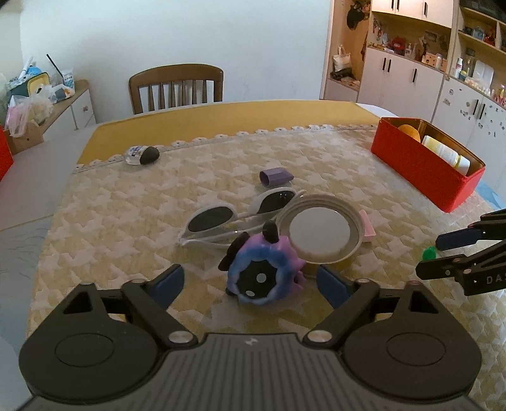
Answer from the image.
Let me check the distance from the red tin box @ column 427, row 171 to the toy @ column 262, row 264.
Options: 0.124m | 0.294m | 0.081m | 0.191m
0.294m
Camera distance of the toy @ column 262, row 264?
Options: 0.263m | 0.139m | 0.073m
0.139m
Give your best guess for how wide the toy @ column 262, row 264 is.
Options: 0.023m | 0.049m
0.049m
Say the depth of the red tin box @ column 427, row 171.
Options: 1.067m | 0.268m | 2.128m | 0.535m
0.268m
